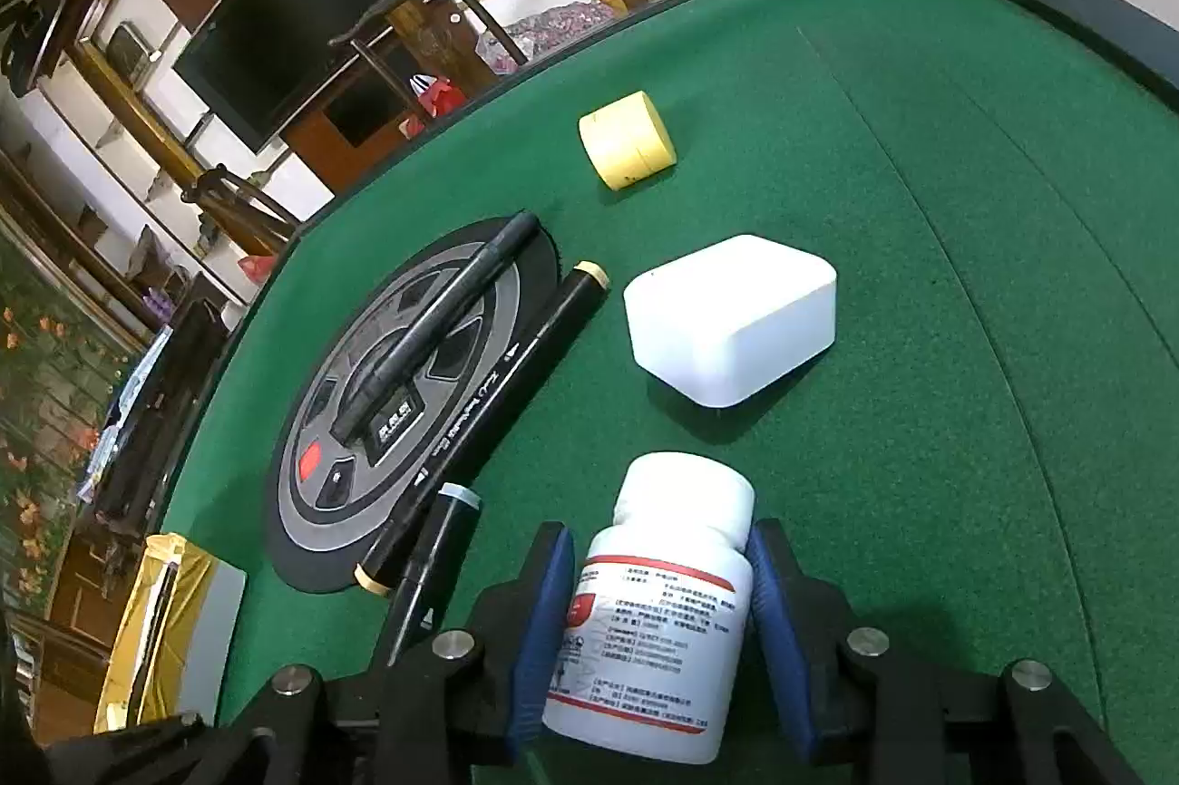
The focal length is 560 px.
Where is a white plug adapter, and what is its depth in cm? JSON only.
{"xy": [733, 332], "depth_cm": 12.5}
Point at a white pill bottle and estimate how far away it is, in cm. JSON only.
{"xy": [656, 613], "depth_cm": 9.3}
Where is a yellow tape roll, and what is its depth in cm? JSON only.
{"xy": [628, 146], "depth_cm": 23.1}
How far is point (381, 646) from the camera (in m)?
0.148
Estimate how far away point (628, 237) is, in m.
0.233
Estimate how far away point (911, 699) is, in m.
0.062
